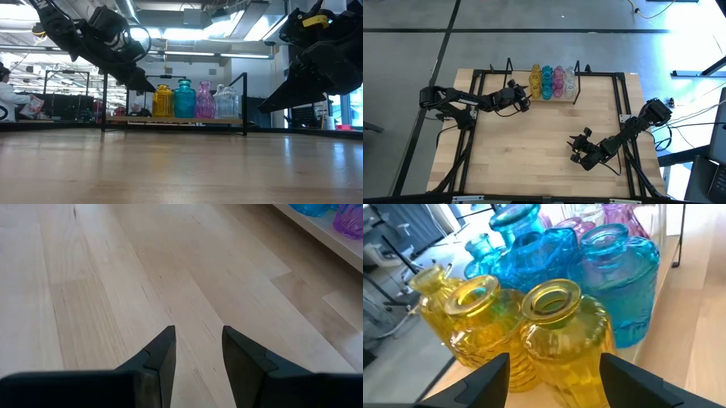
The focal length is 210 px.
What is the distance that the fingertips are from the yellow vases at (562, 335)? [meters]
Answer:
0.016
